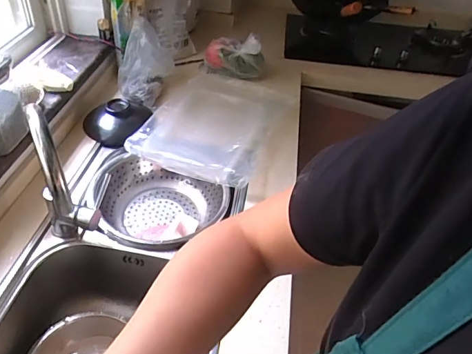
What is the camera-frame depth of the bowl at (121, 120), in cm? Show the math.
Edges: (140, 103), (101, 146)
Physical size parallel to the image plane ~ 15.6 cm
Size in pixels = sqrt((140 - 101)**2 + (146 - 103)**2) = 58 px
Focal length ~ 400 px
Depth = focal length * physical size / size in pixels = 400 * 15.6 / 58 = 107.6 cm
